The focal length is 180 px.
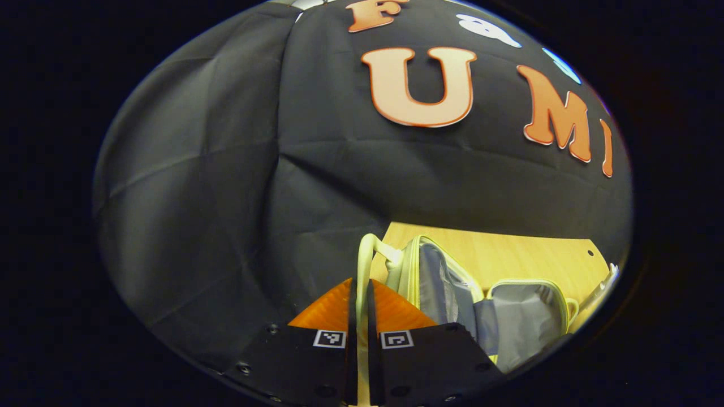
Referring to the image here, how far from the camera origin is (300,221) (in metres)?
0.593

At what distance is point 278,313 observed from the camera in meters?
0.513

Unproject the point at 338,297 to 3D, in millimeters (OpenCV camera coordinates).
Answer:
(-16, 70, 109)

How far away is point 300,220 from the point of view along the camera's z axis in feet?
1.943

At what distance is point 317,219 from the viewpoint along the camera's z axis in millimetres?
596

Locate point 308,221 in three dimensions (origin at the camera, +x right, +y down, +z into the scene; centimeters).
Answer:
(-18.0, 5.8, 59.5)

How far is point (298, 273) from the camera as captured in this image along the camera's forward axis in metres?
0.574

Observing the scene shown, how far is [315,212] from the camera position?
1.943 feet

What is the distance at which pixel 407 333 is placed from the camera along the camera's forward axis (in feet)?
0.201

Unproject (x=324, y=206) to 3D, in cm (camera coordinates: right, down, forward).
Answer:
(-12.2, 0.1, 58.9)

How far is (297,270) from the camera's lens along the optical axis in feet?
1.889

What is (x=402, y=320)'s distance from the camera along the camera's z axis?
0.079 meters

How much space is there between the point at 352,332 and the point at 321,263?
21.53 inches
